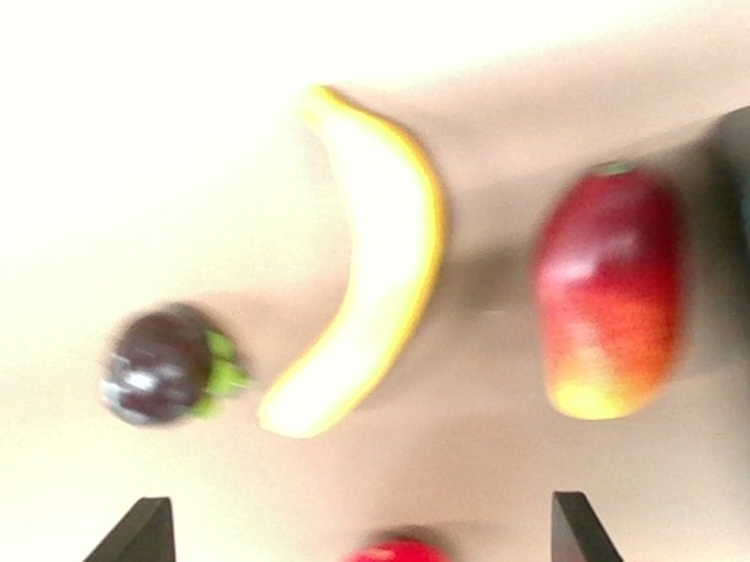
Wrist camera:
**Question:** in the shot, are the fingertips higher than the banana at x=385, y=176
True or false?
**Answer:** False.

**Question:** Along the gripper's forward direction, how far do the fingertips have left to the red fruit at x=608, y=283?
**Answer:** It's 97 mm.

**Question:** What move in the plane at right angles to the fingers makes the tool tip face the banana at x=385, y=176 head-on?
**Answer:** You'd go 1 mm to the right and 92 mm up.

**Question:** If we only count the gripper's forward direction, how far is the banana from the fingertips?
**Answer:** Approximately 134 mm.

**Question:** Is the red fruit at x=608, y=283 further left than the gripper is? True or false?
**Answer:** false

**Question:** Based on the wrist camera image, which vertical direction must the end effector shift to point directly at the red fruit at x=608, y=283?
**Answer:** Head up to aim at the red fruit at x=608, y=283.

